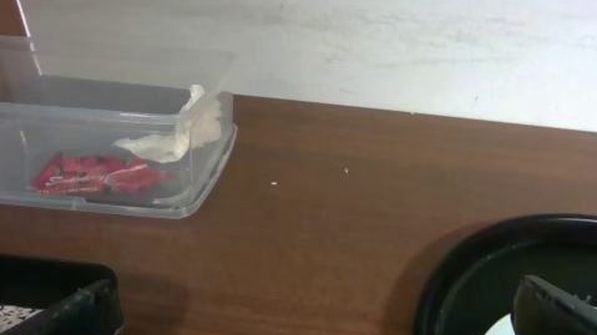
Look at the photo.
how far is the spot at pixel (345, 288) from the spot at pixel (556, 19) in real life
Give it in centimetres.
about 46.9 centimeters
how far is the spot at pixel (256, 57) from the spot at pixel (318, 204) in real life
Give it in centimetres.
about 30.6 centimeters
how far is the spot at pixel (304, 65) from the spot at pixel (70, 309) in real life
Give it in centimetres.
about 56.9 centimeters
